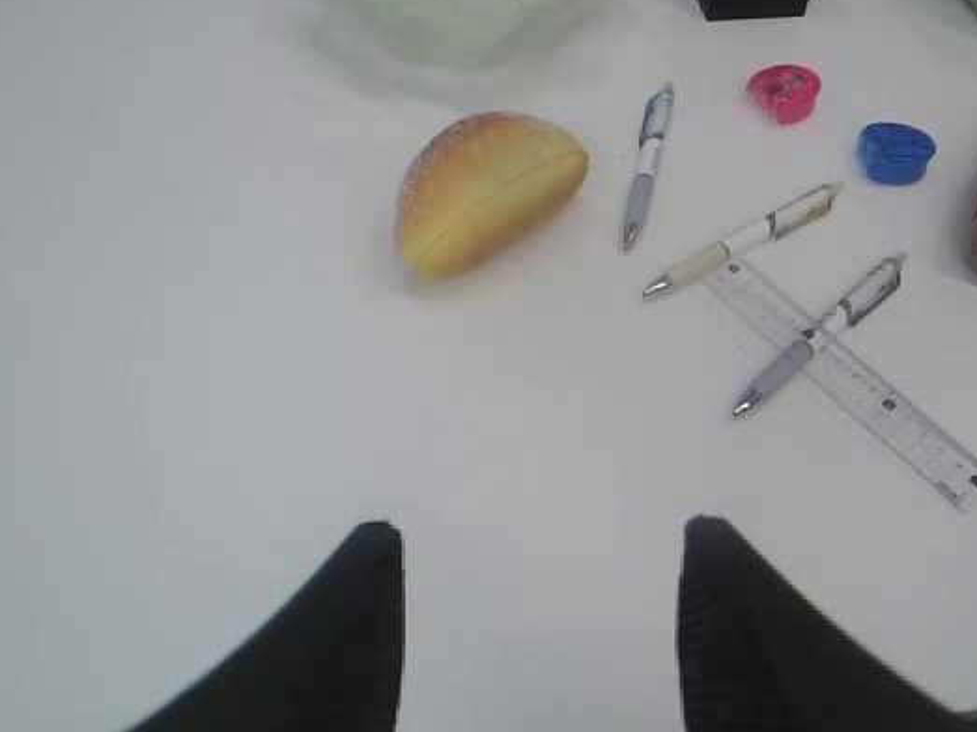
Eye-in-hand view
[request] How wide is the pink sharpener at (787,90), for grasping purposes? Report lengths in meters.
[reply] About 0.039 m.
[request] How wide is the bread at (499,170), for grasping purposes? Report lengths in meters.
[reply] About 0.065 m.
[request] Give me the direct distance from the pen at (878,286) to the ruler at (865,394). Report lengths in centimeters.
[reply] About 6.8 cm.
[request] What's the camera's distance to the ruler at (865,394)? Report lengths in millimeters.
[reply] About 439 mm.
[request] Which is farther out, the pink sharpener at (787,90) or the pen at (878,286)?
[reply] The pink sharpener.
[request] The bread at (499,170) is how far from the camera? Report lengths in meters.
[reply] About 0.448 m.
